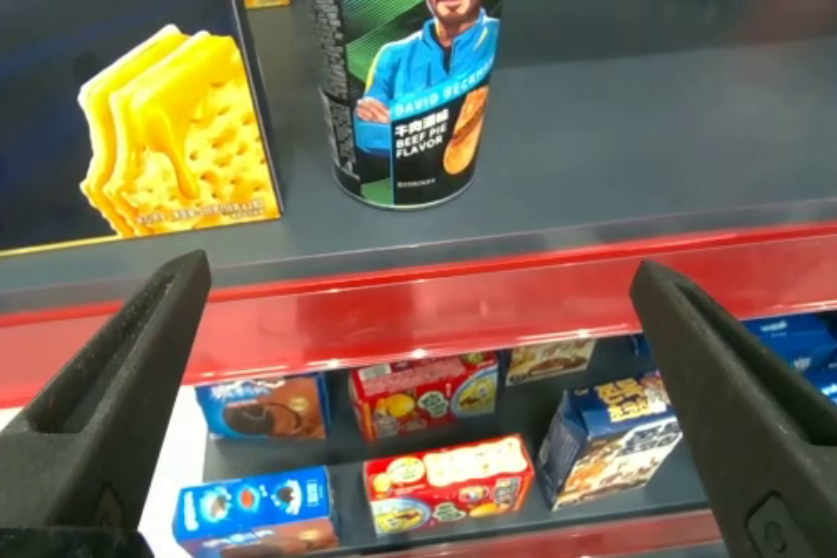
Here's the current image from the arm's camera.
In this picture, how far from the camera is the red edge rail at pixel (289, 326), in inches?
8.4 inches
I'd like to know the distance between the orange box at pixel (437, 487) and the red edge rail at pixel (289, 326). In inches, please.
11.8 inches
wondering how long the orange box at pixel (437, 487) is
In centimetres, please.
14.3 centimetres
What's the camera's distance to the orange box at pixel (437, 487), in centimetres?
46.2 centimetres
